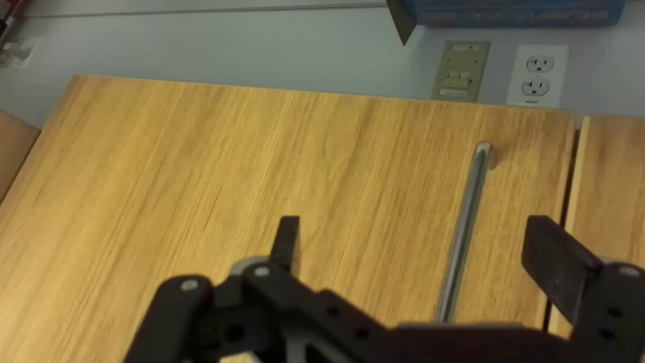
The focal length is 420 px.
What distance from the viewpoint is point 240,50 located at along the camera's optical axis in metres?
0.910

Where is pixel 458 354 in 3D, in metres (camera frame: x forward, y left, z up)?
(0.088, -0.029, -0.036)

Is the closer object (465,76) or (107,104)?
(107,104)

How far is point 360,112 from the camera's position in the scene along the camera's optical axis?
0.327m

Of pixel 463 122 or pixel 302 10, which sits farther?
pixel 302 10

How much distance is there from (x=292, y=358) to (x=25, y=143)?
435 millimetres

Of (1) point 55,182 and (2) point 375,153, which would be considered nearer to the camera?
(2) point 375,153

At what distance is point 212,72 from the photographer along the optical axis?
92.7 centimetres

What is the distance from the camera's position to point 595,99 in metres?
0.554

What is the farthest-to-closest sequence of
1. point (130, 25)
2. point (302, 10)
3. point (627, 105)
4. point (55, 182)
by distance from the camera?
point (130, 25) → point (302, 10) → point (627, 105) → point (55, 182)

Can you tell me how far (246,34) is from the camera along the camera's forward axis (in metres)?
0.917

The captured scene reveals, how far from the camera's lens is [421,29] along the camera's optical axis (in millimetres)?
716

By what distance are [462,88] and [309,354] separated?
1.999 feet

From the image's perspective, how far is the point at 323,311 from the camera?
9.2 cm

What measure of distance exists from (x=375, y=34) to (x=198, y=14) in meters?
0.496

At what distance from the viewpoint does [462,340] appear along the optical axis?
0.092 metres

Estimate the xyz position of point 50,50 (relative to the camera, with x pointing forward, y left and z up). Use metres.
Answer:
(1.277, 0.829, 0.399)

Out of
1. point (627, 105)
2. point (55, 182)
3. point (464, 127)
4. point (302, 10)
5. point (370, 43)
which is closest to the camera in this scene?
point (464, 127)

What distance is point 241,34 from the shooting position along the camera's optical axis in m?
0.928

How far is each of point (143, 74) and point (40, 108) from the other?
1.268ft

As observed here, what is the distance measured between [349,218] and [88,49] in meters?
1.189

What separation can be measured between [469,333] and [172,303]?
0.070 metres

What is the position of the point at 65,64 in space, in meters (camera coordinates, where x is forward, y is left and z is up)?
(1.213, 0.745, 0.338)
